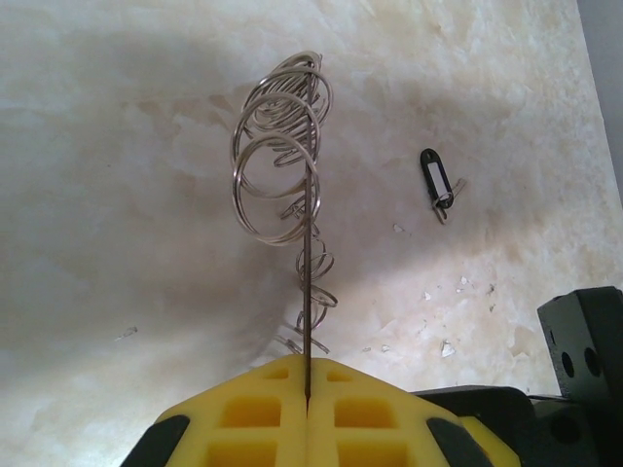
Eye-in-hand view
- point (85, 89) depth from viewpoint (cm): 16.4
- depth to the key at (437, 181) (cm): 29.4
- point (84, 282) range from camera (cm): 15.4
- depth of point (299, 307) (cm): 21.1
- point (274, 19) observed depth (cm): 22.8
- point (171, 72) depth (cm): 18.7
